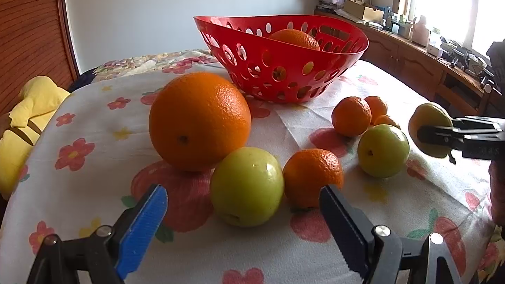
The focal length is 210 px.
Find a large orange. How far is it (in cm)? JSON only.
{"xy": [200, 118], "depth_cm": 13.5}
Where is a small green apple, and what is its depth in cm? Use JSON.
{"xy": [246, 189], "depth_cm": 11.9}
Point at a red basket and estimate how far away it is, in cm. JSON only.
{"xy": [275, 71], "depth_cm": 21.3}
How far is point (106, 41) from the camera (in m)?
1.626
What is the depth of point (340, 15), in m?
1.616
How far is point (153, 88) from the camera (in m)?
0.306
